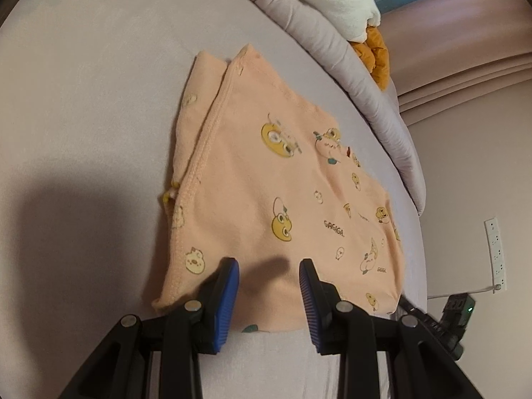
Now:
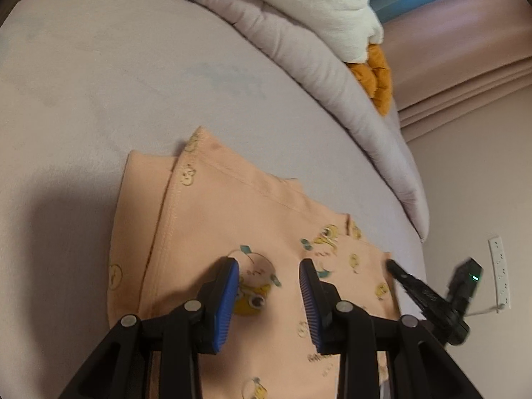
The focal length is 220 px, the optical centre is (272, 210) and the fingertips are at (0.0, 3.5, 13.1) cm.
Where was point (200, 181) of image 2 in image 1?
[246, 75]
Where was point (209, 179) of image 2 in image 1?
[252, 76]
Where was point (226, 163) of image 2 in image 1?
[263, 69]
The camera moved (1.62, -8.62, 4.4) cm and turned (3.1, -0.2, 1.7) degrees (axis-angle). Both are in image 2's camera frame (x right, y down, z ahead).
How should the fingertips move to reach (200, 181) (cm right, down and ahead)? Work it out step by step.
Same point in image 1: (246, 75)
Lens distortion: too large to triangulate
Depth by eye ≈ 12.6 cm
Right of the camera ≈ -4.3 cm
Down from the camera ≈ -1.7 cm
Offset = (right, down, depth) − fingertips = (-4.3, -1.7, 12.6) − (0.0, 3.5, 13.1) = (-4.3, -5.2, -0.5) cm
Would the fingertips close on that exact spot? no
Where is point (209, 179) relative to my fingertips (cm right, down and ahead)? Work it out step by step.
Same point in image 1: (252, 76)
Lens distortion: too large to triangulate
Depth by eye ≈ 13.1 cm
Right of the camera = (x − centre x) × depth / focal length = (209 − 272) × 13.1 / 220 = -3.8 cm
Down from the camera = (y − centre y) × depth / focal length = (179 − 210) × 13.1 / 220 = -1.8 cm
Offset = (right, down, depth) − fingertips = (-3.8, -1.8, 13.1) − (0.0, 3.5, 13.1) = (-3.8, -5.3, 0.0) cm
Would the fingertips close on that exact spot? no
